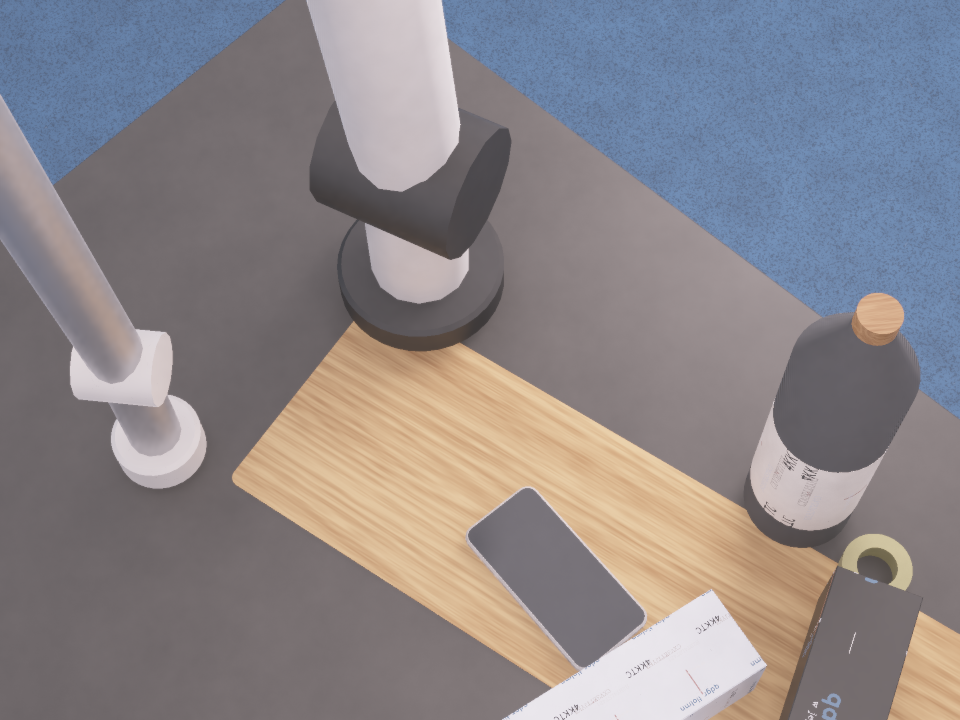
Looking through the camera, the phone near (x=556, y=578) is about forty-eight inches away.
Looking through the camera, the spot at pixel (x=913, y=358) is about forty-one inches away.
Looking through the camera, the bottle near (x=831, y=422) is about forty-one inches away.
